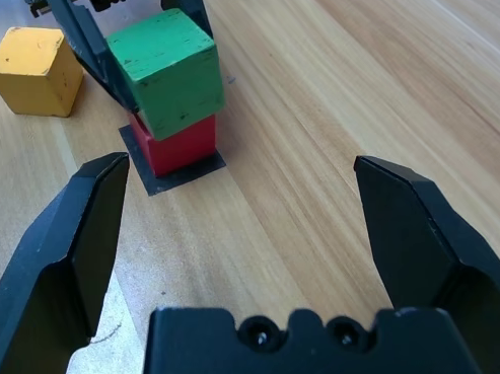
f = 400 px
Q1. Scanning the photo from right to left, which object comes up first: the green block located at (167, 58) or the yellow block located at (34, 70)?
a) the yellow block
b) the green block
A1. b

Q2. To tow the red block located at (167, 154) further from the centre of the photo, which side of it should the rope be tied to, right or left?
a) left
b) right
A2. a

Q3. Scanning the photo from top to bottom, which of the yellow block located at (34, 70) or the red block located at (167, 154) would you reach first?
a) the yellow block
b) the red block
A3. a

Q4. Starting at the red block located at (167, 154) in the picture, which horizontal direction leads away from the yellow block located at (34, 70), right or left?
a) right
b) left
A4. a

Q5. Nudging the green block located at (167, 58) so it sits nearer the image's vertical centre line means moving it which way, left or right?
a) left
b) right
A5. b

